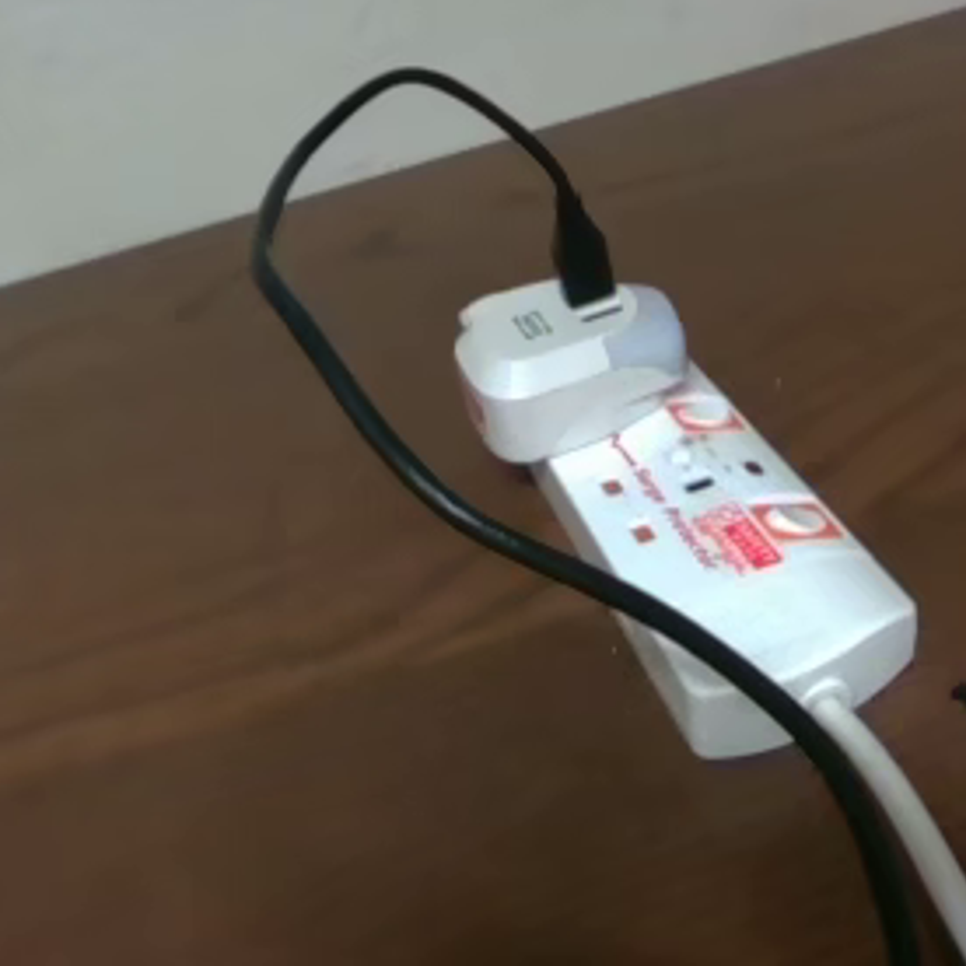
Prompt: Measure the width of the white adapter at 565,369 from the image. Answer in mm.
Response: About 67 millimeters.

